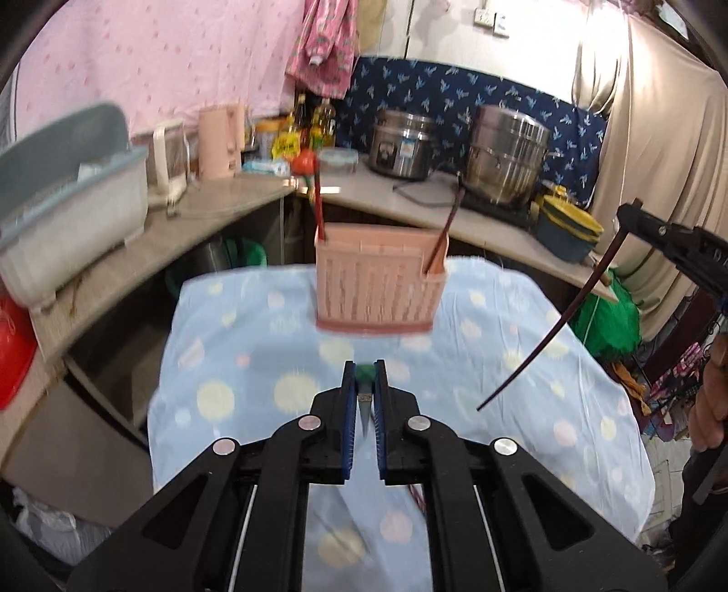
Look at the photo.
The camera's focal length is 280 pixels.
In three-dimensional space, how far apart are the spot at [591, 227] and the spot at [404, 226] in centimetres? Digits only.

58.0

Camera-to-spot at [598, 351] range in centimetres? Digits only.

73.1

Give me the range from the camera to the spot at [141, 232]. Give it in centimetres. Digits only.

46.3

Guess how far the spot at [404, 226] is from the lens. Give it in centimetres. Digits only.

79.2

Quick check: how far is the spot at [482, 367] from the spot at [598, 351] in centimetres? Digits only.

74.2

